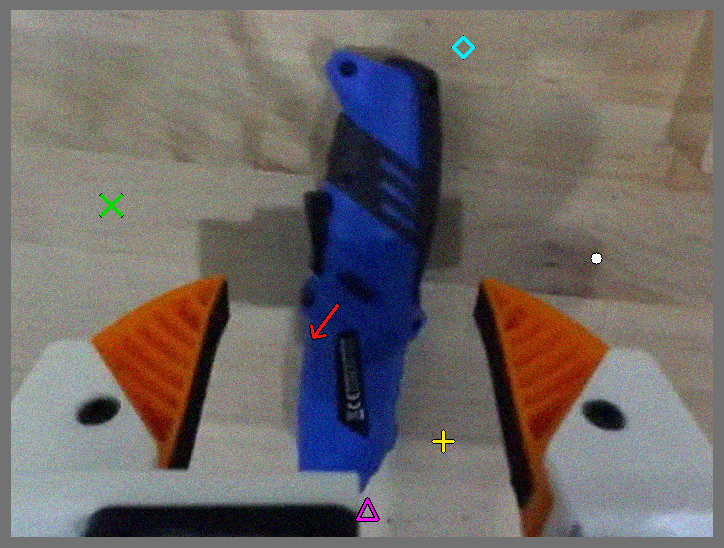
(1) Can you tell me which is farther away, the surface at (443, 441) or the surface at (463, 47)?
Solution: The surface at (443, 441) is more distant.
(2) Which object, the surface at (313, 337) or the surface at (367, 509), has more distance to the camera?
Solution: Probably the surface at (367, 509).
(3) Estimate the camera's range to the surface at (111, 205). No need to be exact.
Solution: Roughly 0.24m from the viewpoint.
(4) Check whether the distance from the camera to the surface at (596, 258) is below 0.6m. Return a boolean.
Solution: True
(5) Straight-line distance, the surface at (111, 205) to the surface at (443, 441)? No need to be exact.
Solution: It comes to 0.21m.
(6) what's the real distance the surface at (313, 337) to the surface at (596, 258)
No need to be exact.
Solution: Somewhere around 0.15m.
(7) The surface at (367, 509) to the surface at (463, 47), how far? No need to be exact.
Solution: About 0.25m.
